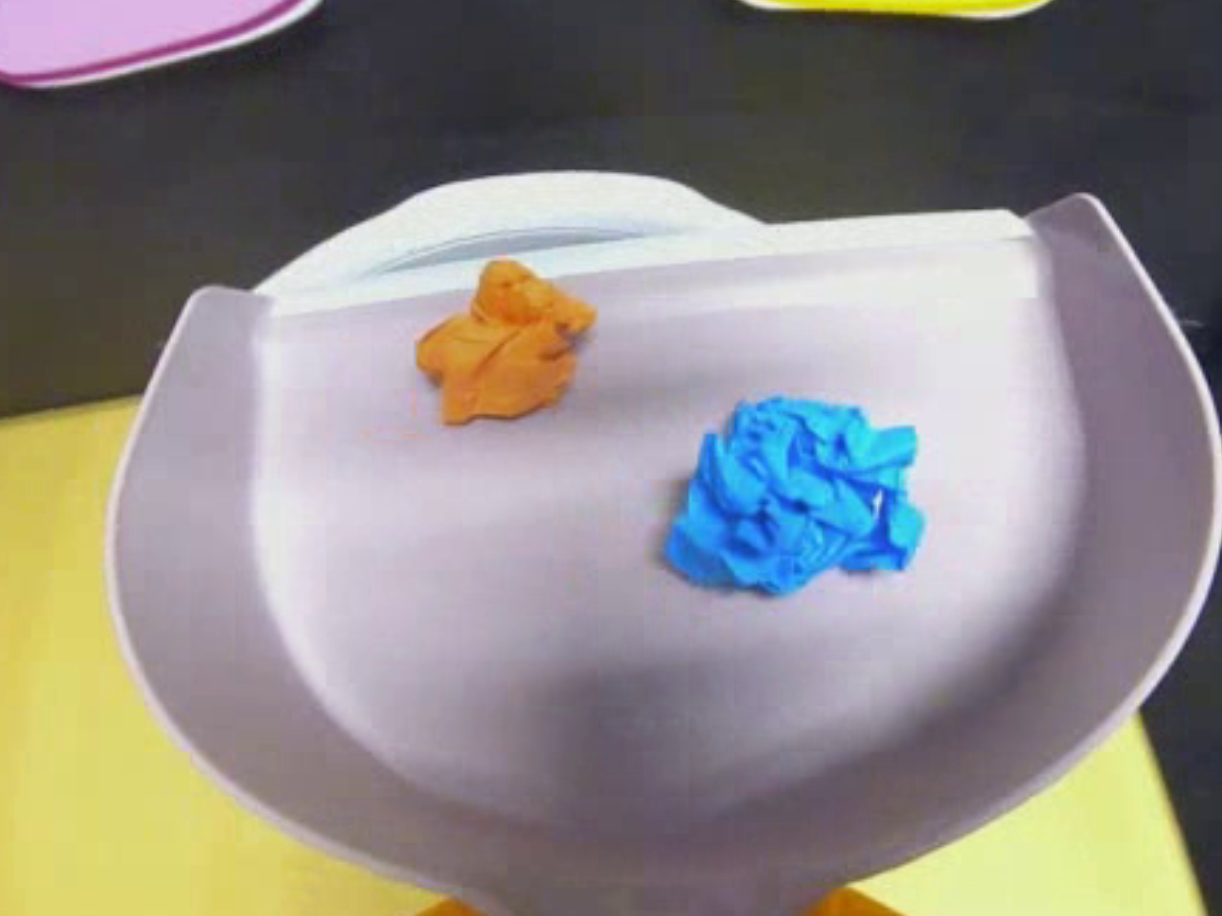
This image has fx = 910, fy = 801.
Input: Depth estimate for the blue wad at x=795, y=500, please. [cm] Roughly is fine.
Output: 17cm
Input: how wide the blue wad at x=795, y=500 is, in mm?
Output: 45mm
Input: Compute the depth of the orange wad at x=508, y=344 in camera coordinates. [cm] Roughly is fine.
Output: 19cm
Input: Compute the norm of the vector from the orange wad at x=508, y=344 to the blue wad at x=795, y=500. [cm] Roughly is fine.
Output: 7cm
